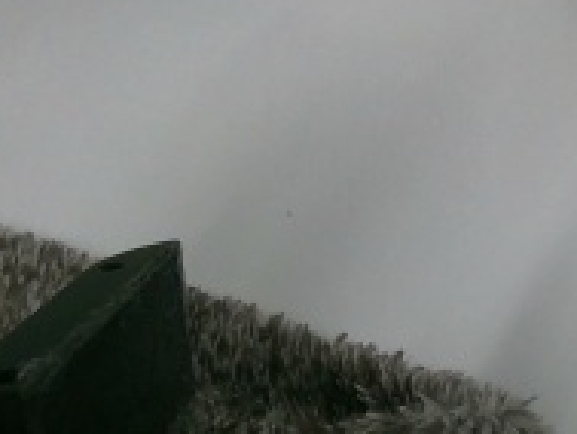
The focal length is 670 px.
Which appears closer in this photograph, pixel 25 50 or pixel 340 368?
pixel 340 368

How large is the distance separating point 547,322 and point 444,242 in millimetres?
33

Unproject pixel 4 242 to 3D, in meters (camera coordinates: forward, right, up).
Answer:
(0.165, -0.063, -0.006)

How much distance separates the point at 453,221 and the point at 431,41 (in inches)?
2.36

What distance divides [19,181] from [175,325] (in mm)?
105

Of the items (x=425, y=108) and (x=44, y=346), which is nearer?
(x=44, y=346)

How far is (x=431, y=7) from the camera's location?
0.662 ft

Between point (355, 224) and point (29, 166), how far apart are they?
0.278 ft

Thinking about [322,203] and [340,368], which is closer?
[340,368]

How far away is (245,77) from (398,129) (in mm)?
46

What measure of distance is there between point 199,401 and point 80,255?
49 millimetres

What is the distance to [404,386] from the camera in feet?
0.401

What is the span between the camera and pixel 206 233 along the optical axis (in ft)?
0.568

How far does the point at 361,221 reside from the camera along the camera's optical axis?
172 millimetres

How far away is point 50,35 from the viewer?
20.2 cm

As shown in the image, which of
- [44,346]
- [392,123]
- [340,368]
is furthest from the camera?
[392,123]

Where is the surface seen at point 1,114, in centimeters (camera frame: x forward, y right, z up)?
(19.1, -7.4, 2.7)

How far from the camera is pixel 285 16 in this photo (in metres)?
0.202

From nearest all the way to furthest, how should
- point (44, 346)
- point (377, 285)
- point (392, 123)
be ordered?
point (44, 346)
point (377, 285)
point (392, 123)

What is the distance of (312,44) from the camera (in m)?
0.197

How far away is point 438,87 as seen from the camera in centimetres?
18.9

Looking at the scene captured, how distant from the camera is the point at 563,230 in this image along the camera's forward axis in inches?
6.61

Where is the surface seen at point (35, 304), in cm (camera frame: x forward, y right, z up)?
(15.4, -5.3, -1.9)
